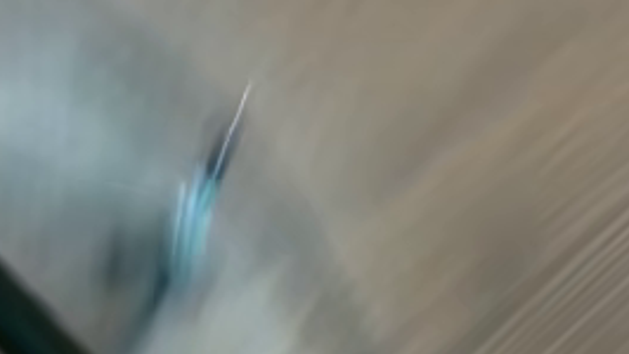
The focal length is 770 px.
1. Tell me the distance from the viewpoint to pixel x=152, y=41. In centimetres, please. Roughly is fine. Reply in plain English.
From the lens, pixel x=152, y=41 is about 35 centimetres away.
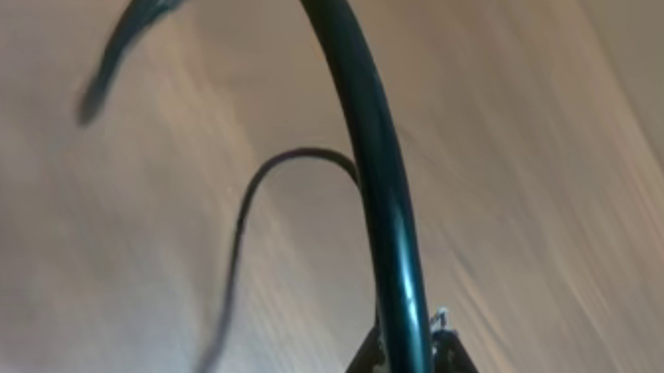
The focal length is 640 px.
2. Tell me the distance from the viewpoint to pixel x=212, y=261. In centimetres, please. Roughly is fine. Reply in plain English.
From the lens, pixel x=212, y=261 is about 41 centimetres away.
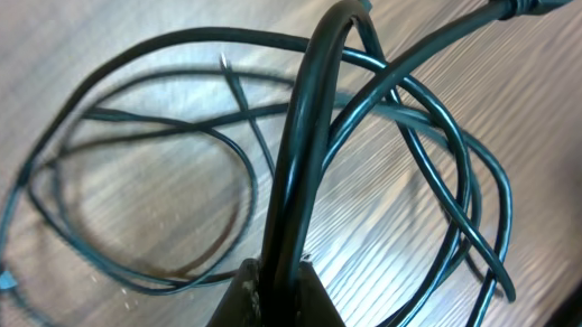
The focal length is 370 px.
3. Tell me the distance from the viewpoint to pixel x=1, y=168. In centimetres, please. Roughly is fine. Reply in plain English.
From the lens, pixel x=1, y=168 is about 25 centimetres away.
